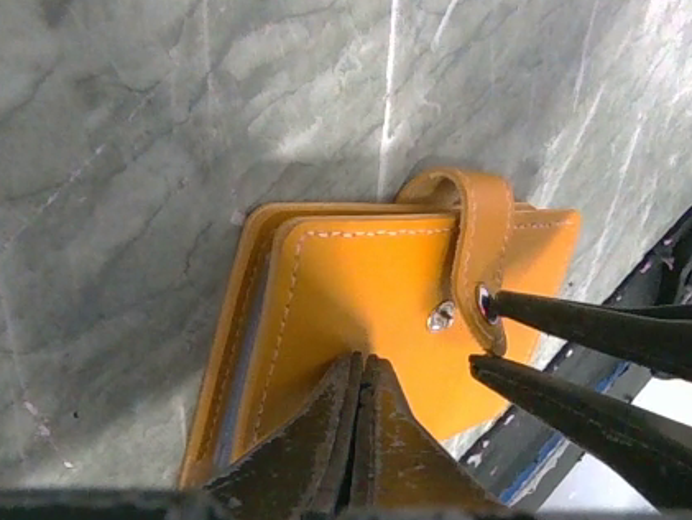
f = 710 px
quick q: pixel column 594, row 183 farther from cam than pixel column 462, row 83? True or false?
True
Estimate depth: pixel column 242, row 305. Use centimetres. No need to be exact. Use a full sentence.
Along the camera's viewing axis, pixel column 242, row 305 is 14 cm out.
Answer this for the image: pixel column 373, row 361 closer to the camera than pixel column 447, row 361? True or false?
True
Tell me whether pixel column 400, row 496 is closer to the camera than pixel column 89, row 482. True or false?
True
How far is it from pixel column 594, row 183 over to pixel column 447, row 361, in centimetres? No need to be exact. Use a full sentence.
The distance of pixel column 594, row 183 from pixel column 447, row 361 is about 10 cm.
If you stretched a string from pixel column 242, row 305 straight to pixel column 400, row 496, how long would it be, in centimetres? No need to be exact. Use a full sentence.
The actual distance between pixel column 242, row 305 and pixel column 400, row 496 is close to 7 cm.
